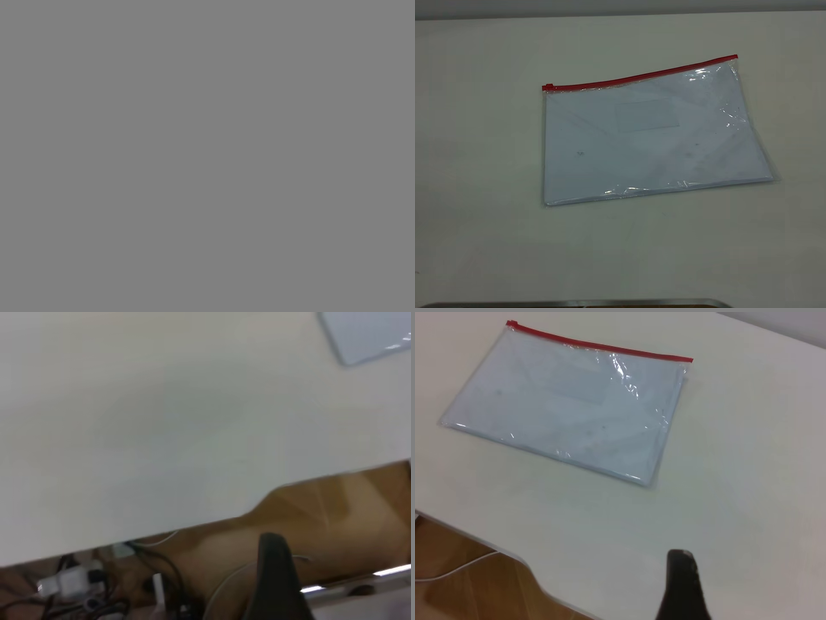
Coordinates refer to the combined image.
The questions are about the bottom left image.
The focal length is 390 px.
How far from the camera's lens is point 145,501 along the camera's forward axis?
0.44 meters

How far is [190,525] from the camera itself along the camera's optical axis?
43.8 cm

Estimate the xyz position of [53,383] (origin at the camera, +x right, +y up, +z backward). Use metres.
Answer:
(-0.181, 0.100, -0.459)

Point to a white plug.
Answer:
(70,582)

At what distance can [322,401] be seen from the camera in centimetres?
47.4

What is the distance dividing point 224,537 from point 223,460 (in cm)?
25.7

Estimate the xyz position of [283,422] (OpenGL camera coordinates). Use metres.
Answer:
(0.087, 0.057, -0.467)

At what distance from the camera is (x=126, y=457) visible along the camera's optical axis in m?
0.45

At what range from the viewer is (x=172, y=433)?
17.95 inches

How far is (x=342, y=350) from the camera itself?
487mm

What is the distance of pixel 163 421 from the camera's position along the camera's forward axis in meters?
0.46

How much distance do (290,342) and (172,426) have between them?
18.1 centimetres

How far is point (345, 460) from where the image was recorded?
46.3cm

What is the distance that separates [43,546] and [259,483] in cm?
24.4

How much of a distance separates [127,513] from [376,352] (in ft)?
1.17
